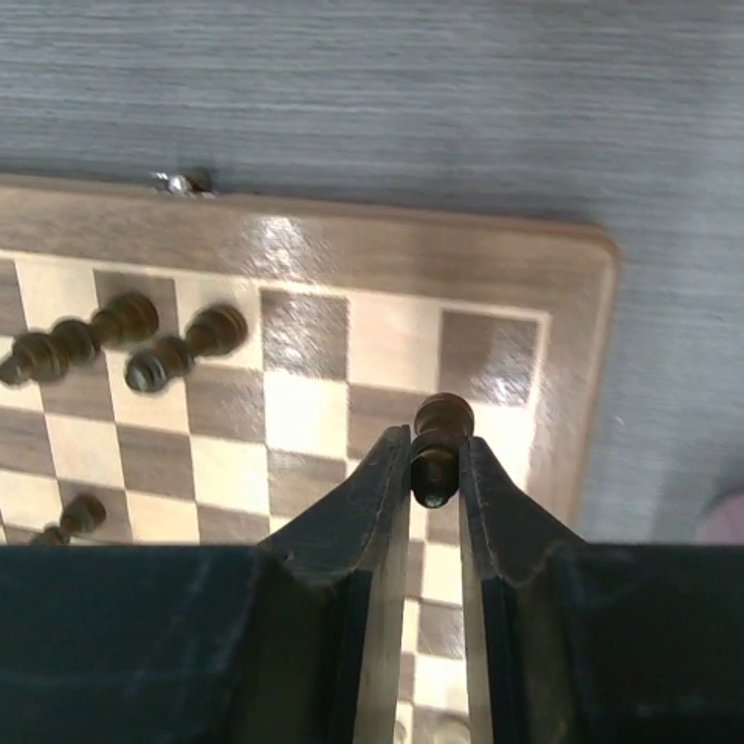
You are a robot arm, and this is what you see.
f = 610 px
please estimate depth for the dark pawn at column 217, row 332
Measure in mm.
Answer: 193 millimetres
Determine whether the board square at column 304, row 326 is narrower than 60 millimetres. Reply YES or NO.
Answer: YES
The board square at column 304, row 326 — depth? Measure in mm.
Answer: 202 millimetres
